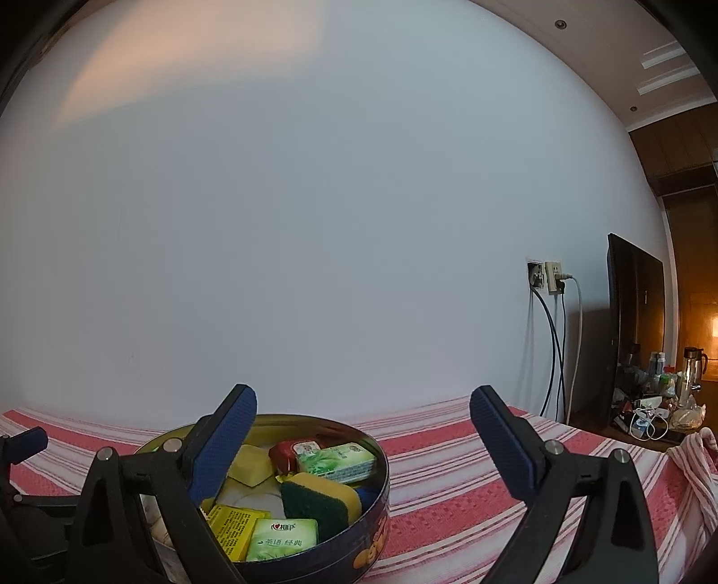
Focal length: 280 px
In camera coordinates, pixel (147, 416) has a depth of 15.4 in.
In this image, the depth of pixel (260, 177) is roughly 17.5 in.
A straight line from pixel (481, 153) to pixel (384, 294) would be 18.6 in long.
In camera coordinates, pixel (321, 199) has a depth of 19.1 in.
Pixel (481, 153) appears at a camera distance of 23.8 in.
Relative to the camera, pixel (222, 461) sits at a depth of 3.0 in.
The difference in camera distance, pixel (590, 322) minus pixel (384, 294), is 8.9 in.
